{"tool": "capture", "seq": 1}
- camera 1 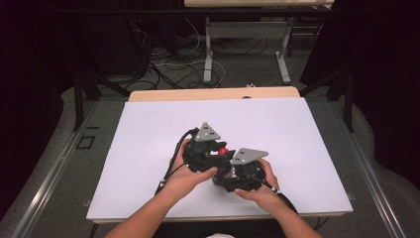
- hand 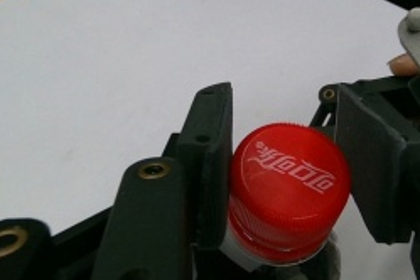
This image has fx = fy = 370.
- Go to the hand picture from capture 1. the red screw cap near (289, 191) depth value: 0.099 m
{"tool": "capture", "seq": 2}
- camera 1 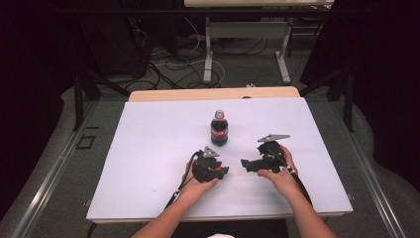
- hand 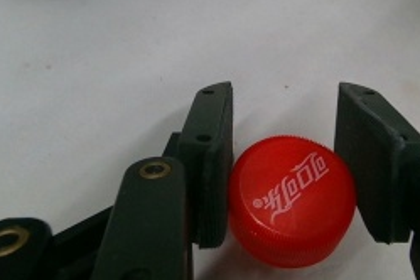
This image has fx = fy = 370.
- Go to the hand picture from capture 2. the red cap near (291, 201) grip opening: 0.029 m
